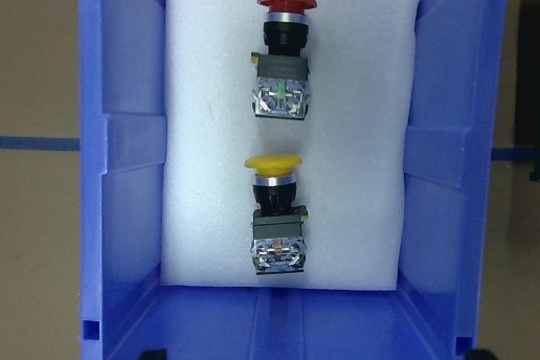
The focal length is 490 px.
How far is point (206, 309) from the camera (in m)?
0.321
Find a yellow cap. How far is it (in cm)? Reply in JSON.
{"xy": [273, 164], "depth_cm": 31.5}
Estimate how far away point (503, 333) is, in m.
0.390
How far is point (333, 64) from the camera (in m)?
0.337
